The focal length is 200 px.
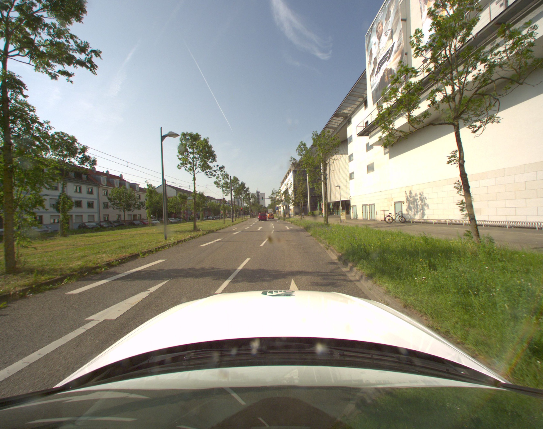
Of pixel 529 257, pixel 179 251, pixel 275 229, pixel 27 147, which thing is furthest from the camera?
pixel 275 229

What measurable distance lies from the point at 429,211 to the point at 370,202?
32.4 feet

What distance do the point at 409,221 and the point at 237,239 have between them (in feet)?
55.3

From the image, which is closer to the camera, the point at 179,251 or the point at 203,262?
the point at 203,262

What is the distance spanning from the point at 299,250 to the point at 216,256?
322cm

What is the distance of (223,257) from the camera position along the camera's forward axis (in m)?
6.95

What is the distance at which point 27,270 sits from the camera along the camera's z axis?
492 centimetres

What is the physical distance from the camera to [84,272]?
529 centimetres

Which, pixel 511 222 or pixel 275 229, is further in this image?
pixel 275 229

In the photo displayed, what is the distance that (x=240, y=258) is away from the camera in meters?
6.82

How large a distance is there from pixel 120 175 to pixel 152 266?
6941 centimetres

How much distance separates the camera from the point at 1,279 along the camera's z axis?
14.7ft

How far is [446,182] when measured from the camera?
626 inches

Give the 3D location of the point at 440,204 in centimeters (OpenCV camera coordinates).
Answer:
(1338, -72, 1649)

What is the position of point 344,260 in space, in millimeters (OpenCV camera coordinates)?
(2025, 1350, 5924)

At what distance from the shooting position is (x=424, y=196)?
18.1 metres

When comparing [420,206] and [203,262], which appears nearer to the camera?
[203,262]

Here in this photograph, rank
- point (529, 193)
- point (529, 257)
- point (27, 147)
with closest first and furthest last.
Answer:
point (529, 257)
point (27, 147)
point (529, 193)

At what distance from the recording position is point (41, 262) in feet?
18.8

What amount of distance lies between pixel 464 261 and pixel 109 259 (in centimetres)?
933

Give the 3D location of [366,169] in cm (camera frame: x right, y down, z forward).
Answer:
(1256, -597, 2803)

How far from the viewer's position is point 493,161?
12591 millimetres

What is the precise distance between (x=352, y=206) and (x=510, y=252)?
2854 cm
